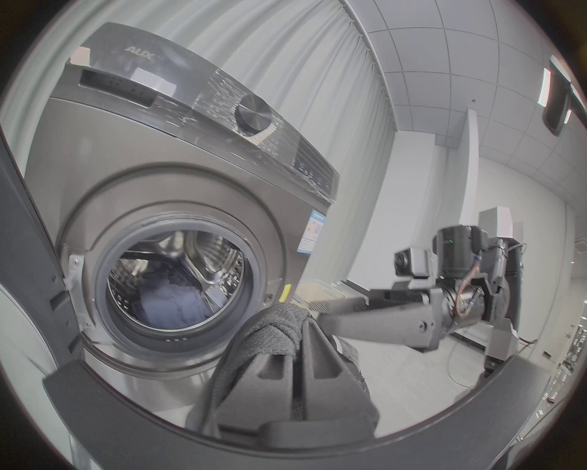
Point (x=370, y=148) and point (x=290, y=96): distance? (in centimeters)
Best guess: 132.4 cm.
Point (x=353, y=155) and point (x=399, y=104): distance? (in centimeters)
Best guess: 158.9 cm.
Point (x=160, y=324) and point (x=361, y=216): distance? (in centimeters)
Best guess: 218.6 cm.
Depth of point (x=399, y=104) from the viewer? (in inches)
I'd say 66.8 in.
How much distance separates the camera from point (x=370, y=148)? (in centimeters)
That's 166.9 cm.
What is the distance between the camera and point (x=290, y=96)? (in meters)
The depth is 0.777 m.
